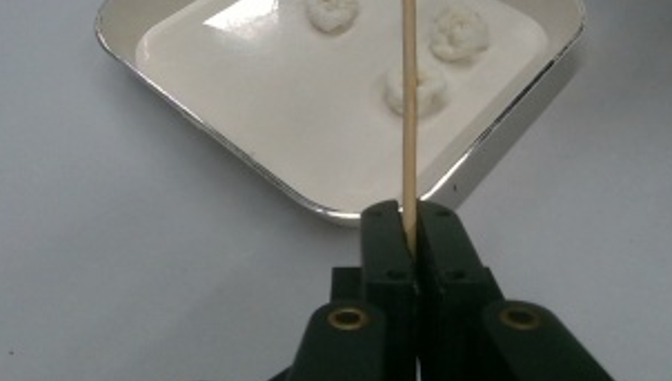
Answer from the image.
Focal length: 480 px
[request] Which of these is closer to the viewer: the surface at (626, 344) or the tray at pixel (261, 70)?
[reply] The surface at (626, 344).
